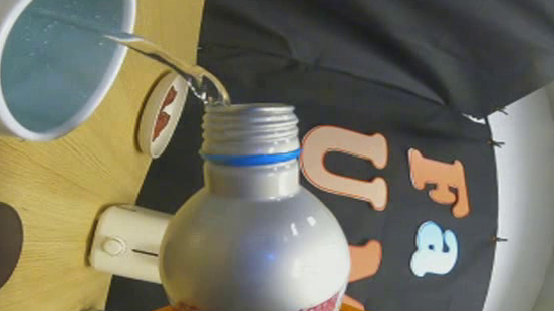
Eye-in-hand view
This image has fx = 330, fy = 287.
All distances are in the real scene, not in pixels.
What is the Euclidean distance between the spot at pixel (x=258, y=145) and the spot at pixel (x=391, y=269)?
Answer: 35.6 inches
Identify whichever of the spot at pixel (x=431, y=279) and the spot at pixel (x=193, y=231) lies farther from the camera.
Answer: the spot at pixel (x=431, y=279)
Find the depth of the spot at pixel (x=133, y=249).
Answer: 18.0 inches
Tell me the distance from the camera to the spot at pixel (x=391, y=269).
Answer: 33.2 inches
Has the spot at pixel (x=52, y=181) got more than 5 inches of space between it and the camera?
Answer: yep
Can you tell how far the spot at pixel (x=264, y=98) is from the camera?
Answer: 37.1 inches
Please give distance of the spot at pixel (x=52, y=181) from the spot at pixel (x=193, y=231).
Answer: 10.2 inches
